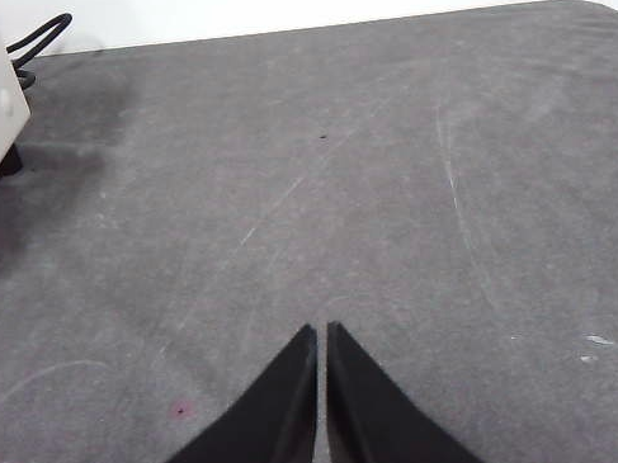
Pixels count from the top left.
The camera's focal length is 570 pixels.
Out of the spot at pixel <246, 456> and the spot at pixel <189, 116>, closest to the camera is the spot at pixel <246, 456>.
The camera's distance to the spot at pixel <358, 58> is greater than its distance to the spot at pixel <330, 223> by 232 mm.
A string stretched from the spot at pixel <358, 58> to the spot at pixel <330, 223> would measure 294 mm.
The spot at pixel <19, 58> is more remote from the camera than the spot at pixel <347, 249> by 257 mm.
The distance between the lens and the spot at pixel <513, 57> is 563 mm.
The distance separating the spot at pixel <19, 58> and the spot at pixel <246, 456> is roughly 630 mm.
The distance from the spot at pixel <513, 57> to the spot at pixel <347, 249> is 344 mm.
